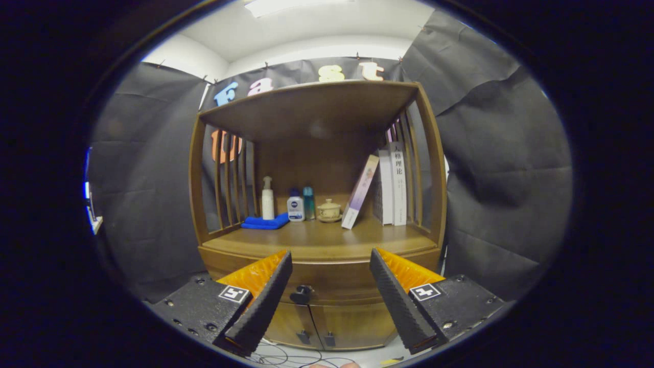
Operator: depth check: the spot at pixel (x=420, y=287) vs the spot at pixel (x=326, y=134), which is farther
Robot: The spot at pixel (x=326, y=134)
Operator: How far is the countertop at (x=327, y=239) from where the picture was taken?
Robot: 37.9 centimeters
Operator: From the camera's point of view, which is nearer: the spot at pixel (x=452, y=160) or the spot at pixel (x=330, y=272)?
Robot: The spot at pixel (x=330, y=272)
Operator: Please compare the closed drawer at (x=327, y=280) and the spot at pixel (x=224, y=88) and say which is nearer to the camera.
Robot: The closed drawer at (x=327, y=280)
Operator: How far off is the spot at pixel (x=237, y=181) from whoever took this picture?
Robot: 50.4 centimeters
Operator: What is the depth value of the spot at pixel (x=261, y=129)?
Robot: 48.1 centimeters
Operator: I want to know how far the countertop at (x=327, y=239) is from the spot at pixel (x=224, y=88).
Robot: 168.0 centimeters
